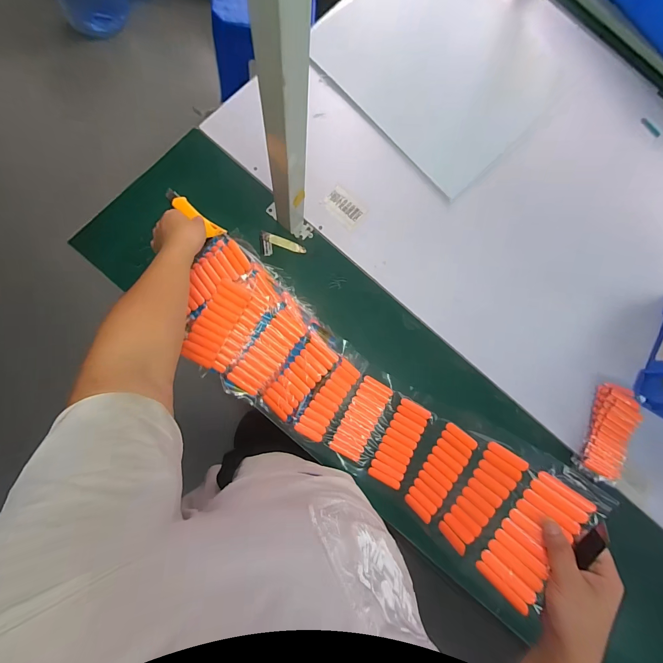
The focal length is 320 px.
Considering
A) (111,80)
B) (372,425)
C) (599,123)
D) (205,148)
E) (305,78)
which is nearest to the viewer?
(305,78)

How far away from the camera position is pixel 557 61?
84.3cm

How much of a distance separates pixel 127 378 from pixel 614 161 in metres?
1.197

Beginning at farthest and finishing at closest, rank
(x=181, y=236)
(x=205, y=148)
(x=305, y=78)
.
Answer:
(x=205, y=148)
(x=181, y=236)
(x=305, y=78)

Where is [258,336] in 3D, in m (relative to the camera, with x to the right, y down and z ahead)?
(-0.132, 0.010, 0.591)

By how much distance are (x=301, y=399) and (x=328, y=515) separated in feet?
0.942

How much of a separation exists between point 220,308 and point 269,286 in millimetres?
95

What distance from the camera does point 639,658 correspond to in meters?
0.736

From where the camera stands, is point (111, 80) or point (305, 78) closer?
point (305, 78)

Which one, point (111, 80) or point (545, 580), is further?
point (111, 80)

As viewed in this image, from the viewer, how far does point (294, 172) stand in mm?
494

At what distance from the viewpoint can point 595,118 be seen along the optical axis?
0.850 m

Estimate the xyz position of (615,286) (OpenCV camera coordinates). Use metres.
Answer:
(0.719, -0.113, 0.822)

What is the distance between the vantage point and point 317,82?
0.747 m

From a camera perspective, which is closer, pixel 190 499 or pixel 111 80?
pixel 190 499

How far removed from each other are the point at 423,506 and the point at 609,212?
94.8 centimetres

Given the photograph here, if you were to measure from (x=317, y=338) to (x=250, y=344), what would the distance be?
0.402 feet

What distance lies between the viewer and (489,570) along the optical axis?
0.395 metres

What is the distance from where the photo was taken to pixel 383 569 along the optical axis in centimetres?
32.2

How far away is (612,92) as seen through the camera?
841 mm

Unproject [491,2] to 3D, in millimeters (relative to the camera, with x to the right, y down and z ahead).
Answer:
(417, -860, 847)

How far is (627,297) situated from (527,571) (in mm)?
760

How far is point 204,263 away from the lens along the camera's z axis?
1.969 feet
